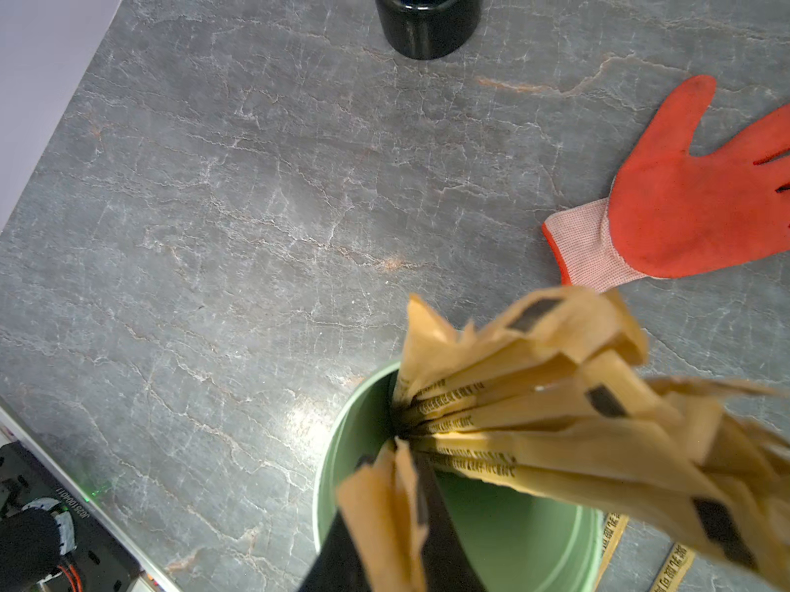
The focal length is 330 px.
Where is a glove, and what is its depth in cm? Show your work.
Position in the image: (693, 214)
Edges: (683, 82), (719, 268)
Apparent size = √((719 − 683)² + (268 − 82)²) = 189 px
Physical size ≈ 13.2 cm
Distance = focal length × physical size / apparent size = 330 × 13.2 / 189 = 23.0 cm
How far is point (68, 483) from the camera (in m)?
0.339
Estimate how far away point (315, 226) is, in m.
0.306
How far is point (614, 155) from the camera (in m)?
0.262
